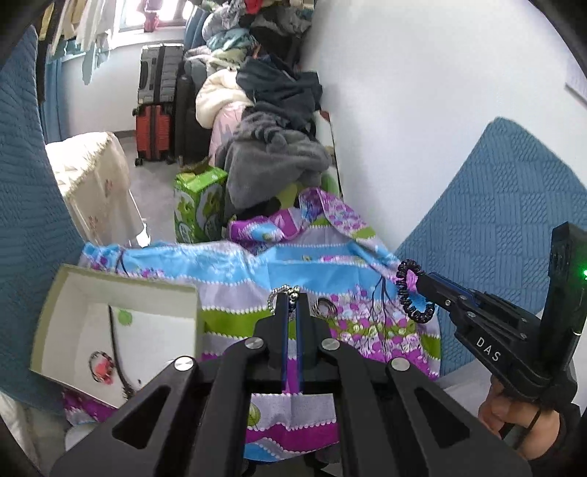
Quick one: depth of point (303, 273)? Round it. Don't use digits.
Forty-five centimetres.
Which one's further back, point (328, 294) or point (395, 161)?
Point (395, 161).
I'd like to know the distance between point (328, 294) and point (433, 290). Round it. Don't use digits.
Thirty-one centimetres.
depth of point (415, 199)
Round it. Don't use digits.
Fifty-six centimetres.
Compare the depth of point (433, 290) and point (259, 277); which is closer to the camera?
Point (433, 290).
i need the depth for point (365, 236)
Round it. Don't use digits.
Sixty centimetres.
